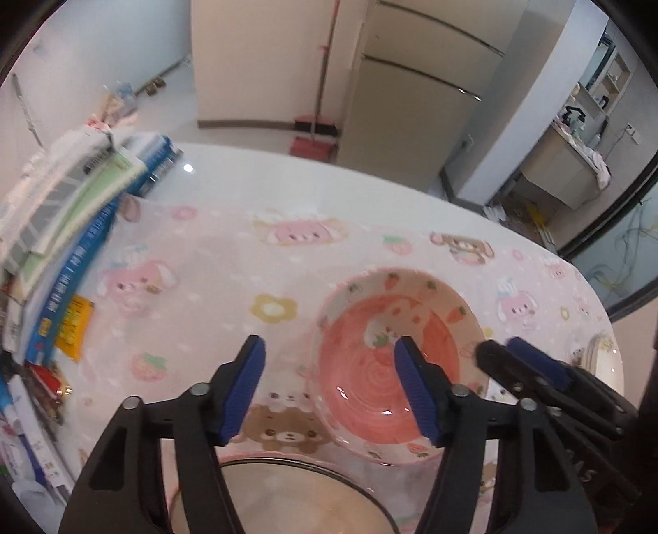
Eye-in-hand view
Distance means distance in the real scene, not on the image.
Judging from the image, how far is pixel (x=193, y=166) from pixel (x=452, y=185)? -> 1.544 metres
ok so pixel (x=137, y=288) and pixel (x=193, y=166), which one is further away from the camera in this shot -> pixel (x=193, y=166)
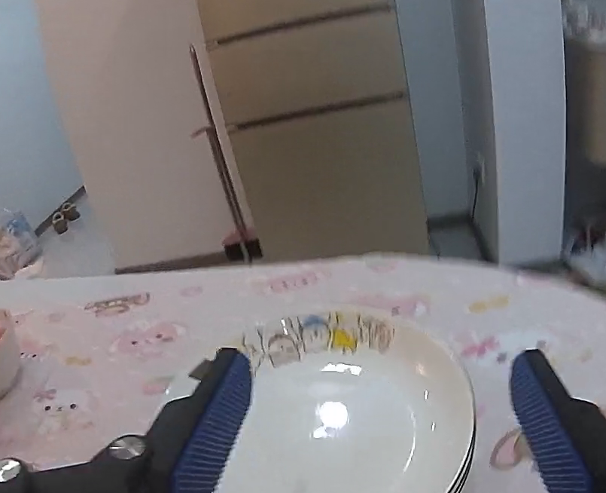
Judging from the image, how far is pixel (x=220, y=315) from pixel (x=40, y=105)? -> 3.520 metres
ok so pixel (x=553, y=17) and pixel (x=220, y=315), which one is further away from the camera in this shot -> pixel (x=553, y=17)
